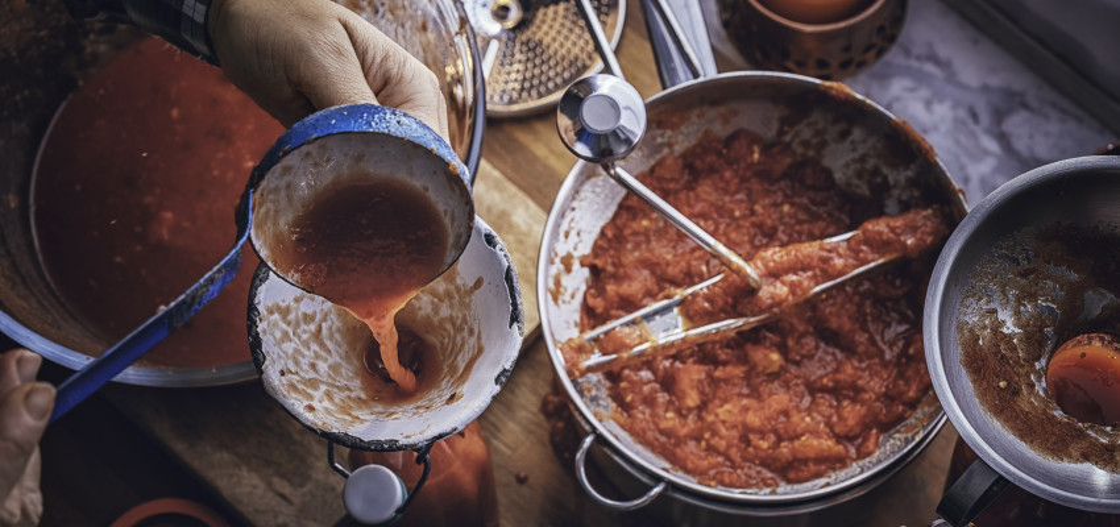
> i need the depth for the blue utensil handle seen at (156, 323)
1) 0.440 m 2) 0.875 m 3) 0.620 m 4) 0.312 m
3)
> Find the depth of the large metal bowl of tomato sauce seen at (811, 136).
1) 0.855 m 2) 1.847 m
1)
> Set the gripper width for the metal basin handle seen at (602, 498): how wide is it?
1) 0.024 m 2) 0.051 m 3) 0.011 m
2)
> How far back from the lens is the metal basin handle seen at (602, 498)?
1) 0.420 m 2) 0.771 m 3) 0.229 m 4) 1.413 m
2)
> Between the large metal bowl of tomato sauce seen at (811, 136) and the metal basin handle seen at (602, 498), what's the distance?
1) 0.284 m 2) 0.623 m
1)
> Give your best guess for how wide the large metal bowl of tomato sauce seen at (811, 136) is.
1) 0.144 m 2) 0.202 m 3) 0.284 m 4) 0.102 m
3)
